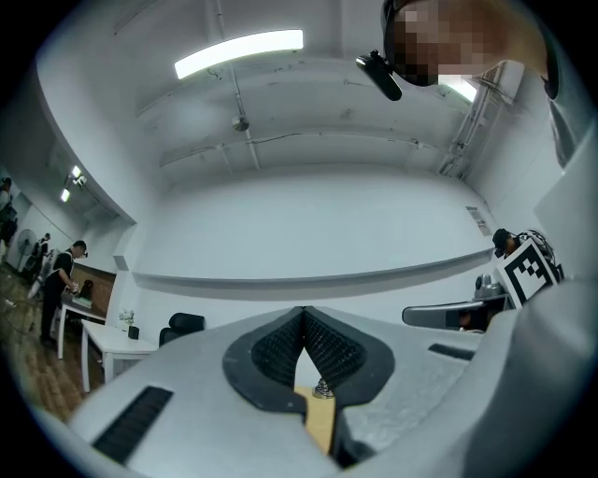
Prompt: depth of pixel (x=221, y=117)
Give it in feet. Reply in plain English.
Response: The camera is separated from pixel (x=221, y=117) by 4.6 feet.

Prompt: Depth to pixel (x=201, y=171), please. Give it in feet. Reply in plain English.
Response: The range from the camera to pixel (x=201, y=171) is 6.3 feet.

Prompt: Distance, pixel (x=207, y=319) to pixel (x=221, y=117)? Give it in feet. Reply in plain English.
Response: Pixel (x=207, y=319) and pixel (x=221, y=117) sit about 8.0 feet from each other.

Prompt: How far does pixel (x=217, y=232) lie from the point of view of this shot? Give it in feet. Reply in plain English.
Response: By my estimate, pixel (x=217, y=232) is 4.5 feet from the camera.

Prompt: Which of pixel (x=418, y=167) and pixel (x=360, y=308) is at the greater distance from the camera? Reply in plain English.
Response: Comparing pixel (x=360, y=308) and pixel (x=418, y=167), the more distant object is pixel (x=418, y=167).

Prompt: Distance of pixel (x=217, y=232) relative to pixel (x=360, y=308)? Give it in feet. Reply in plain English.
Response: distance from pixel (x=360, y=308) to pixel (x=217, y=232) is roughly 5.1 feet

